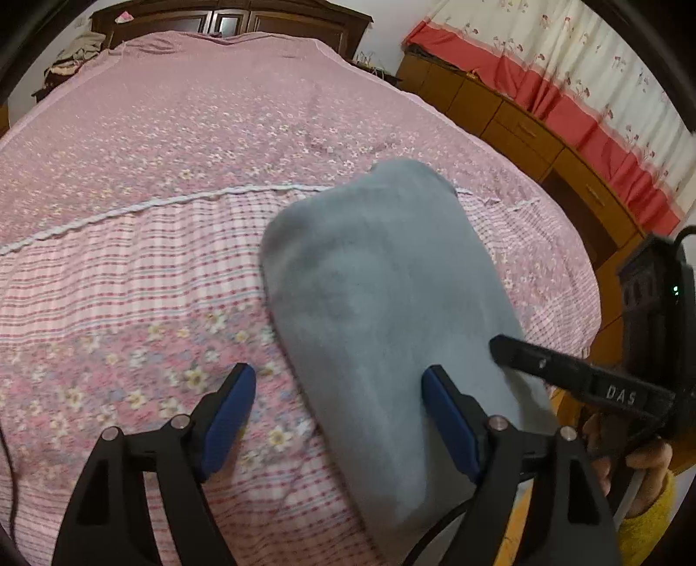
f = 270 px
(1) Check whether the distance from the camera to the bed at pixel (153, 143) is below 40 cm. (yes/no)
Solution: yes
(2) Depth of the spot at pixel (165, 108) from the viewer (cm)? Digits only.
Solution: 22.5
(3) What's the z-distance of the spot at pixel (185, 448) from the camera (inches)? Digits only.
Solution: 2.4
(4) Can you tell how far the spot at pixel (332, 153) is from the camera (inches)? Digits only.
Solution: 9.4
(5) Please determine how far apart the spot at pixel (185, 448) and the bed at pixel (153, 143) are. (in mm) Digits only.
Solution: 259
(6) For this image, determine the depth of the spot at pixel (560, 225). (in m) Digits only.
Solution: 0.373
